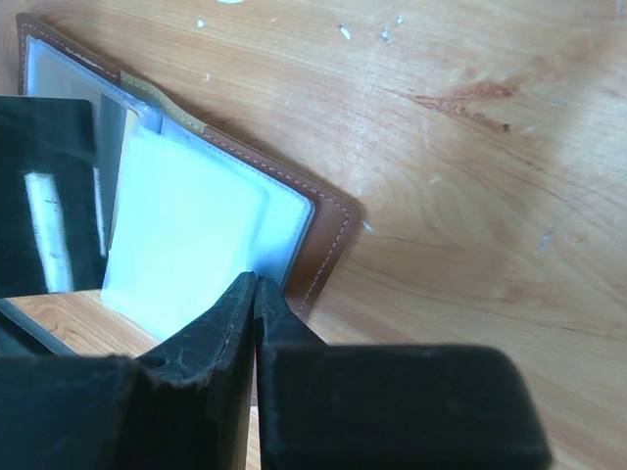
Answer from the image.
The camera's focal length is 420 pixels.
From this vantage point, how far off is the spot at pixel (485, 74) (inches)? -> 4.0
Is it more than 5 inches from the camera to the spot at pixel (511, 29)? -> no
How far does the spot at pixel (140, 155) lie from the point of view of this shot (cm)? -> 14.4
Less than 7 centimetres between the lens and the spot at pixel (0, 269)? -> no
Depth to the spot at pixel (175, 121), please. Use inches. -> 5.6
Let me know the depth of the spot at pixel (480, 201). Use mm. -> 113
